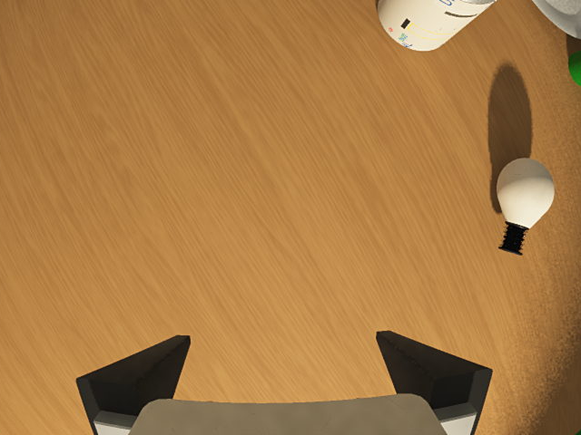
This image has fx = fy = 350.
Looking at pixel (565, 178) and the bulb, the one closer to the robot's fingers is the bulb.
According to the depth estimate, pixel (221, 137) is 29 centimetres from the camera.
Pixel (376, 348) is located 21 centimetres from the end effector's fingertips.
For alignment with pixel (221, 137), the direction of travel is left.
